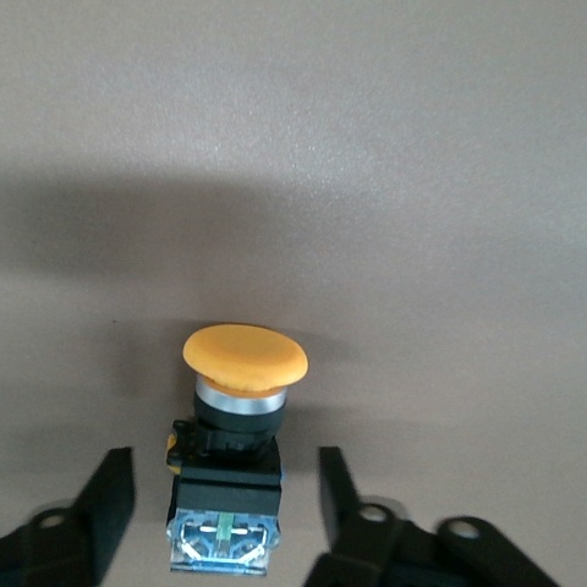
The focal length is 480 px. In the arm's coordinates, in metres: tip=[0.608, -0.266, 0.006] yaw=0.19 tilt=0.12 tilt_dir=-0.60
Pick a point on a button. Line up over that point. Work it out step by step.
Button: pixel (235, 433)
Where the gripper would land: (224, 467)
Gap right in the image ≈ 0.004 m
Gap up in the image ≈ 0.021 m
Image right, in the arm's axes = (cos(yaw), sin(yaw)) = (cos(0.19), sin(0.19)) = (0.982, 0.189)
Image up, in the arm's axes = (-sin(yaw), cos(yaw)) = (-0.189, 0.982)
Move = gap right × image right + gap up × image up = 0.004 × (0.982, 0.189) + 0.021 × (-0.189, 0.982) = (0.000, 0.021) m
Goal = tip + move = (0.608, -0.266) + (0.000, 0.021) = (0.608, -0.245) m
Distance to move = √(0.000² + 0.021²) = 0.021 m
Lined up already (within 0.02 m)? 0.021 ≥ 0.02, so no
